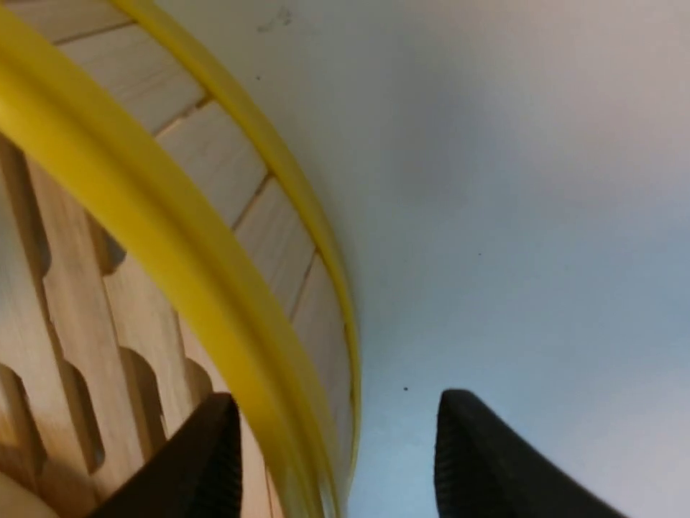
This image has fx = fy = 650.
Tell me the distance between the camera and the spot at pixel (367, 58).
0.131 m
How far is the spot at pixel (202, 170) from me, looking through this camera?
0.103 m
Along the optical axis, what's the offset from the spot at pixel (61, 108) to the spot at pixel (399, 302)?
0.074 m
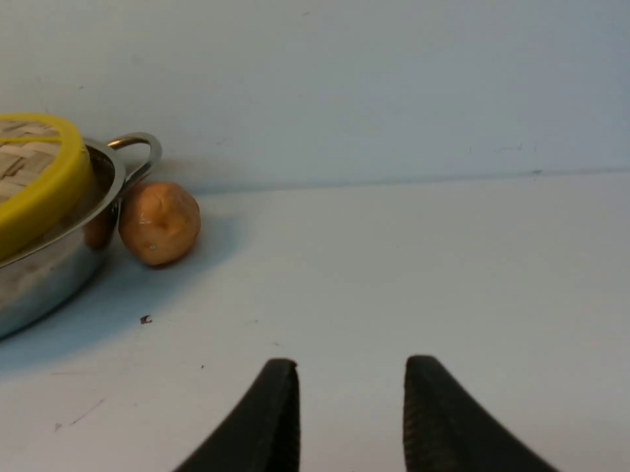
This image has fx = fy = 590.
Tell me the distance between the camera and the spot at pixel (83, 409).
0.328 m
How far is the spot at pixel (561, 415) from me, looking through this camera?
0.296 m
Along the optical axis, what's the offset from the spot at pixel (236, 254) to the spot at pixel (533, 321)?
-0.103 m
